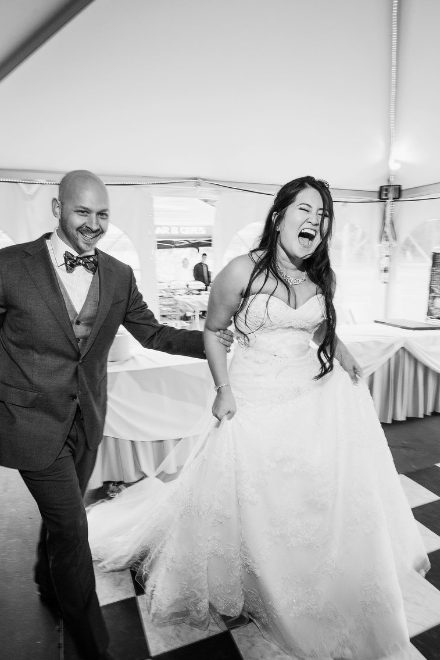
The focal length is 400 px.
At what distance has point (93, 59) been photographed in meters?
3.02

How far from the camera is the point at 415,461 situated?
3.29 metres

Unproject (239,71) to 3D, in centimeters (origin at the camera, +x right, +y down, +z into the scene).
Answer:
(16, -216, 339)

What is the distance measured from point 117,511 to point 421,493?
205cm

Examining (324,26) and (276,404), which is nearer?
(276,404)

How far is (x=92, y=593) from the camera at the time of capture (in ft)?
4.44

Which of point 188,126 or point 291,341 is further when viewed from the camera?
point 188,126

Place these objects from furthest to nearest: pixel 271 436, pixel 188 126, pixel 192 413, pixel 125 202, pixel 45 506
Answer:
pixel 125 202 > pixel 188 126 > pixel 192 413 > pixel 271 436 > pixel 45 506

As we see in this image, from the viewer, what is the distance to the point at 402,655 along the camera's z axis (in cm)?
154

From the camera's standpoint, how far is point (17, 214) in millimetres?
4504

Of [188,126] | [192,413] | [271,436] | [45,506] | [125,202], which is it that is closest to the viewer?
[45,506]

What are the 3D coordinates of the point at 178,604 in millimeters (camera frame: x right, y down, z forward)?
(-176, 1173, 1721)

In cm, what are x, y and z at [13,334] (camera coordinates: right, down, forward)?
(-70, 2, 138)

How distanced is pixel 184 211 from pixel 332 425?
14.6 feet

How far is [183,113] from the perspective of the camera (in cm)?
384

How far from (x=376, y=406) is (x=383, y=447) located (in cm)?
229

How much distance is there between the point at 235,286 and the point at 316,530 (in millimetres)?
1035

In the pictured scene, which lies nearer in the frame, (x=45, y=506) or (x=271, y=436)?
(x=45, y=506)

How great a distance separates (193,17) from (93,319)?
2.49 m

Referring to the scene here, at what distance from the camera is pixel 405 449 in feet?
11.5

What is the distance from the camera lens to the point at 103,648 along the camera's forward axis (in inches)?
54.1

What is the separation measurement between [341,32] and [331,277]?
7.84ft

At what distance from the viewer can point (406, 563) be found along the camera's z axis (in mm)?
1897
